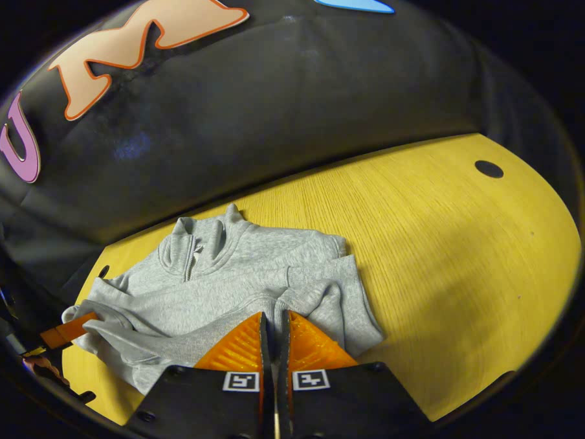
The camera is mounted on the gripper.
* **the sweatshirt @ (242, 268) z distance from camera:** 0.20 m
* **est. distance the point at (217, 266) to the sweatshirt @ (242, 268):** 0.04 m
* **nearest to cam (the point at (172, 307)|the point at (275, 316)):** the point at (275, 316)
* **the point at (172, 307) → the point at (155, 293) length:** 0.05 m
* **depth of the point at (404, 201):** 0.23 m
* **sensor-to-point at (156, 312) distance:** 0.19 m
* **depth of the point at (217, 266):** 0.23 m
